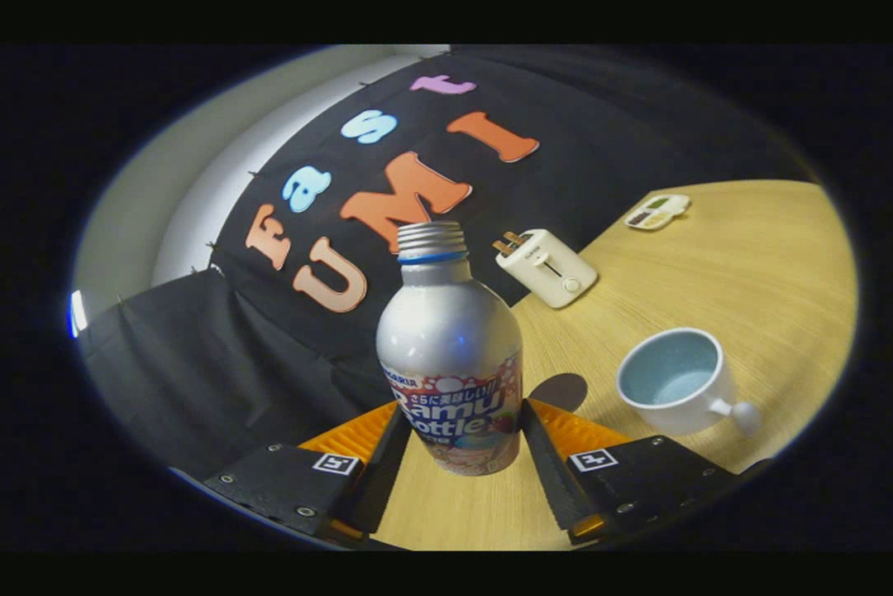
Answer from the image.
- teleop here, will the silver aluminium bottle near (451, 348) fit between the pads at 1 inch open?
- Nope
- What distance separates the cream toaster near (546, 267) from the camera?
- It's roughly 0.503 metres from the lens.
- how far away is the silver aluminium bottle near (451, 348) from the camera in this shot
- Looks like 0.100 metres.
